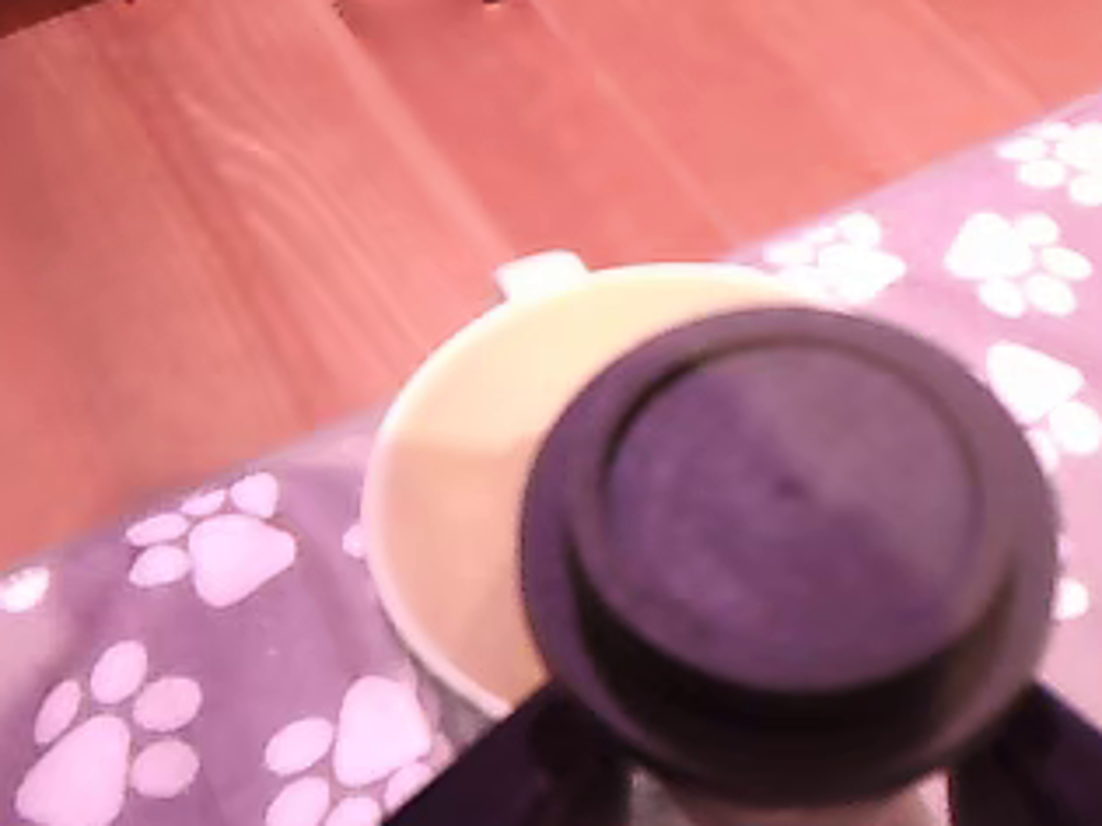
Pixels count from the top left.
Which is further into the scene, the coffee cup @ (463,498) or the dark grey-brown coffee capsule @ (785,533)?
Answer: the coffee cup
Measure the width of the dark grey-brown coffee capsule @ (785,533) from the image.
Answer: Probably around 3.4 centimetres.
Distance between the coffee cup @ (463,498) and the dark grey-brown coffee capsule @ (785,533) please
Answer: Approximately 13.4 centimetres.
